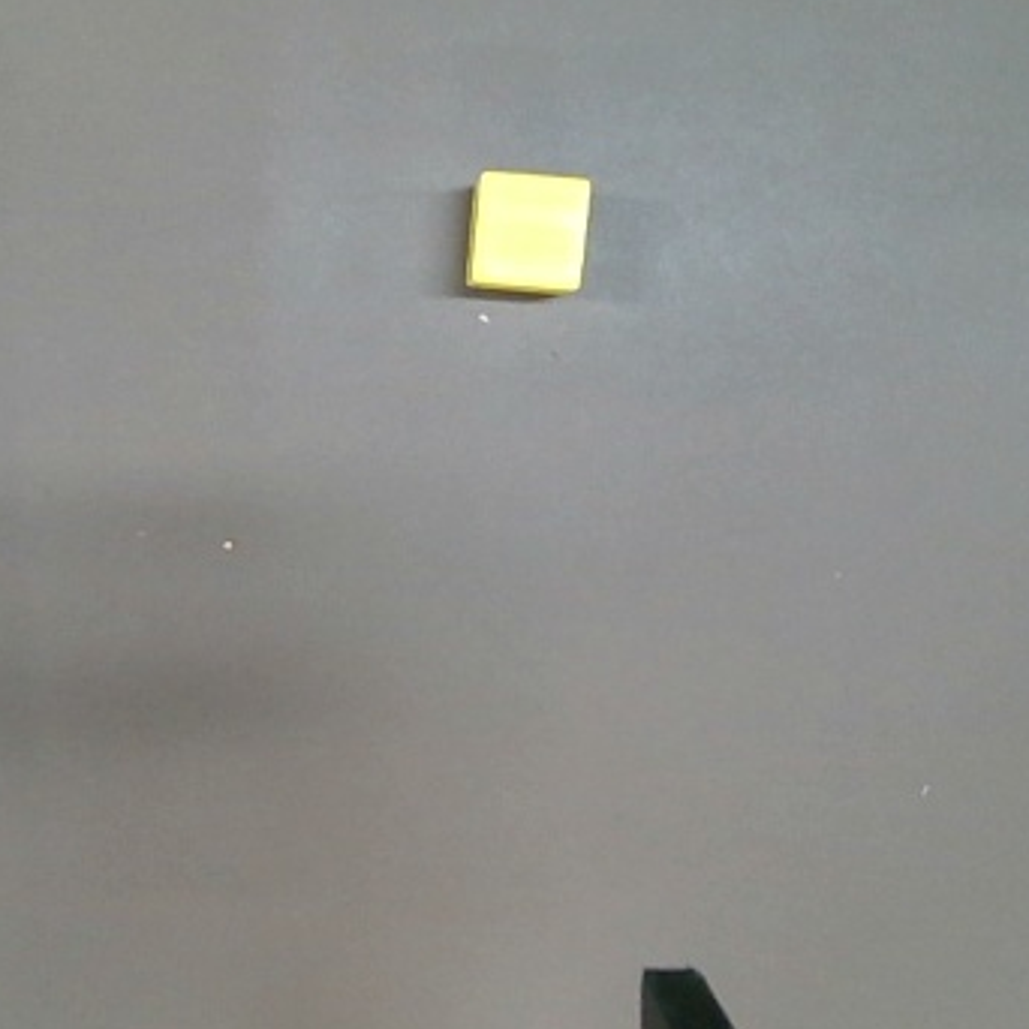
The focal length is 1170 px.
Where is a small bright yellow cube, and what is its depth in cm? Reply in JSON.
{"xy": [528, 218], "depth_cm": 51.6}
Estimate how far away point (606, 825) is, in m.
0.62
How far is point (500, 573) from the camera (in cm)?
59.5
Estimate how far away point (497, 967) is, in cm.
63.4
